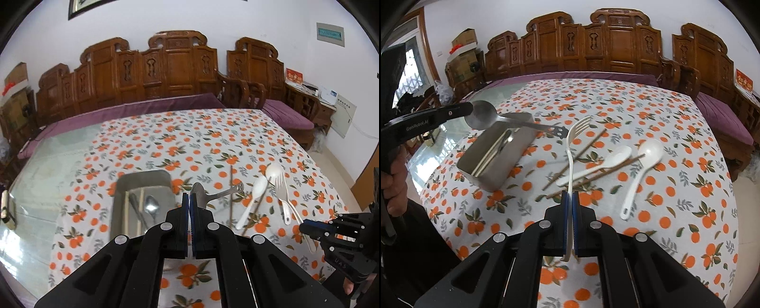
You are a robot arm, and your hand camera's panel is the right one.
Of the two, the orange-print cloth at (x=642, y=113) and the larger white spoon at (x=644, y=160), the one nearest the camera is the larger white spoon.
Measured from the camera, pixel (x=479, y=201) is two hundred fifty-one millimetres away.
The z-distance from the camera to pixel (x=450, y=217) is two hundred twenty-six millimetres.
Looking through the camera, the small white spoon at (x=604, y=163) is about two hundred seventy-four millimetres away.
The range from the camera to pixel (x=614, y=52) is nine hundred fifty-seven millimetres.
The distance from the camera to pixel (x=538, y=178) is two hundred seventy-five millimetres.
